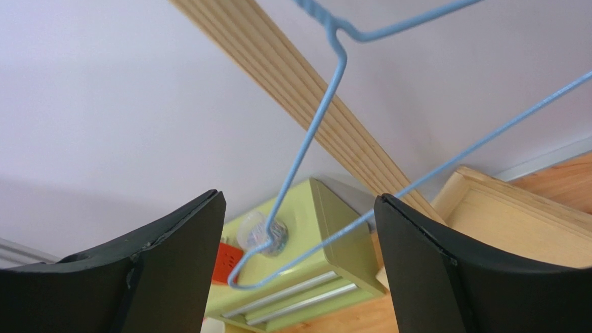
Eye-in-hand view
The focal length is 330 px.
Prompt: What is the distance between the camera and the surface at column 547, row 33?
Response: 0.371 m

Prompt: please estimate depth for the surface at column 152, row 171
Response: 0.539 m

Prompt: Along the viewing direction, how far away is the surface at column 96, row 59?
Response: 0.393 m

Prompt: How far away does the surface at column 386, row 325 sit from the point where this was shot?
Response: 0.530 m

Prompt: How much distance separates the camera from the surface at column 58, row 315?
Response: 0.055 m

